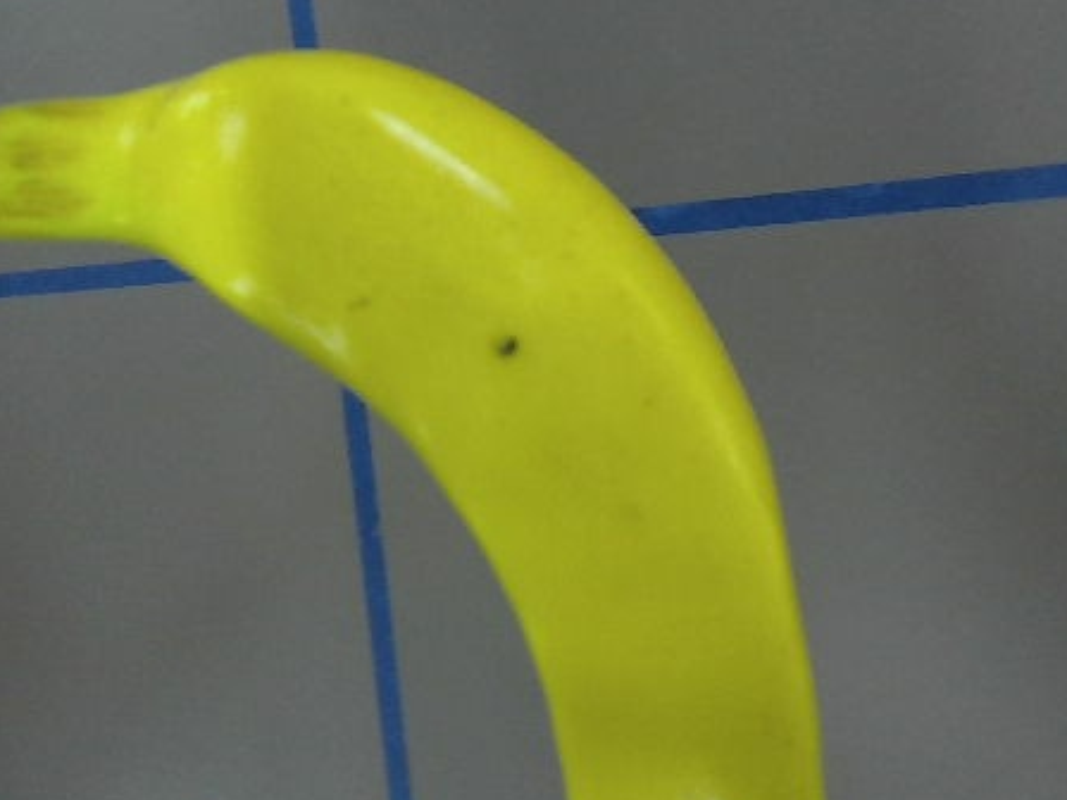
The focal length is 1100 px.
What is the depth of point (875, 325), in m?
0.345
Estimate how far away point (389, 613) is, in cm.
40.9
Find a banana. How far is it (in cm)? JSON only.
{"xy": [391, 225], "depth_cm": 12.2}
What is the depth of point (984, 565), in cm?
34.1
